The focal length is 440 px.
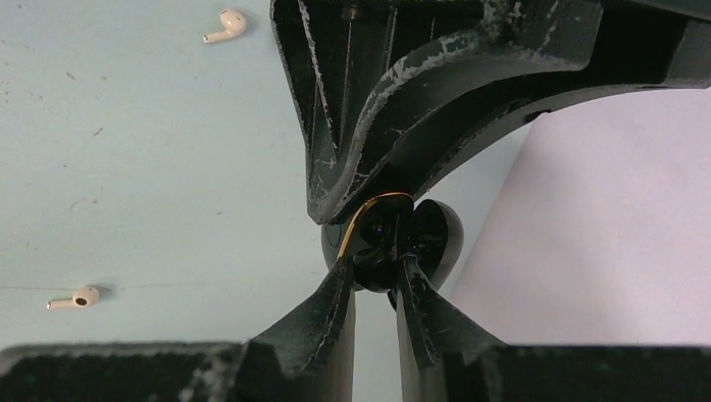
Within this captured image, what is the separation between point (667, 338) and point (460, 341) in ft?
1.545

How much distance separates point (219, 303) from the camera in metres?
0.404

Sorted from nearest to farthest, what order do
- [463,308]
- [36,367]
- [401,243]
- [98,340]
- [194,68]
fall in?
[36,367]
[401,243]
[194,68]
[98,340]
[463,308]

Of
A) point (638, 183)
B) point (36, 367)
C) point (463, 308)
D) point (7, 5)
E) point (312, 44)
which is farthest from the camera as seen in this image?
point (463, 308)

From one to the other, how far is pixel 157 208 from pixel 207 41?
130 mm

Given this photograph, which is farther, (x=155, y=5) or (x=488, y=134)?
(x=155, y=5)

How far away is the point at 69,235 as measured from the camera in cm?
31.7

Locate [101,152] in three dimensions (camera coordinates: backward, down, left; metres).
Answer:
(-0.310, -0.033, 0.174)

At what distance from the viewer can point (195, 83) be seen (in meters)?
0.328

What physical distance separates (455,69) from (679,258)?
18.81 inches

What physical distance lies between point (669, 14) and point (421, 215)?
0.090m

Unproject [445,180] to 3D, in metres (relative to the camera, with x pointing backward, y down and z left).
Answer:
(-0.518, -0.025, -0.107)

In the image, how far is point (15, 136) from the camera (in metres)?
0.281

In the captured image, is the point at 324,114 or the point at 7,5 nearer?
the point at 324,114

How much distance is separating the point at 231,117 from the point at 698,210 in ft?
1.513

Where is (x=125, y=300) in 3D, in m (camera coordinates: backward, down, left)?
(-0.355, 0.079, 0.182)

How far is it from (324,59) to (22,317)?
32.0 centimetres

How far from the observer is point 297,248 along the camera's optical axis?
0.431 m

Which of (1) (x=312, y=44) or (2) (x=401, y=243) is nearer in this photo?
(1) (x=312, y=44)

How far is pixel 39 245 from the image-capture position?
30.9 cm

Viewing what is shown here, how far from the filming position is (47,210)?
0.304 meters

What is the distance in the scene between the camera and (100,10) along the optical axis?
0.282 meters

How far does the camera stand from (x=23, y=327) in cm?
32.1
